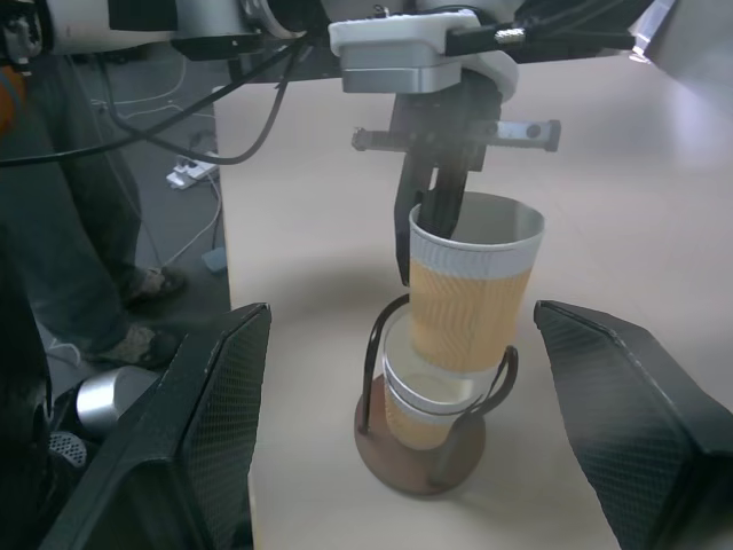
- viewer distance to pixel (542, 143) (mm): 197
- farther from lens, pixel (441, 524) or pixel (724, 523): pixel (441, 524)
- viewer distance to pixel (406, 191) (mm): 248
